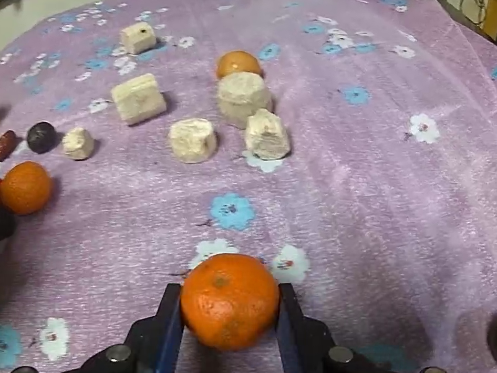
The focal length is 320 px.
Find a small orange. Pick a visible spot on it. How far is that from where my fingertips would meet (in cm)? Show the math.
Where the fingertips would meet: at (229, 301), depth ≈ 12.9 cm
Small orange: at (229, 296), depth ≈ 9.6 cm
Ahead = object depth − fingertip depth = 9.6 − 12.9 = -3.3 cm
Right of the fingertips ≈ 0.0 cm
Down from the fingertips ≈ -1.1 cm
Straight-line distance = √(ahead² + right² + down²) = √((-3.3)² + 0.0² + (-1.1)²) = 3.5 cm
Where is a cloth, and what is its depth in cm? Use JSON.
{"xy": [439, 189], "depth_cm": 14.4}
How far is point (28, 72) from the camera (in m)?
0.357
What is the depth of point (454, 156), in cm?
15.2
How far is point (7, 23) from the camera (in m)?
1.132
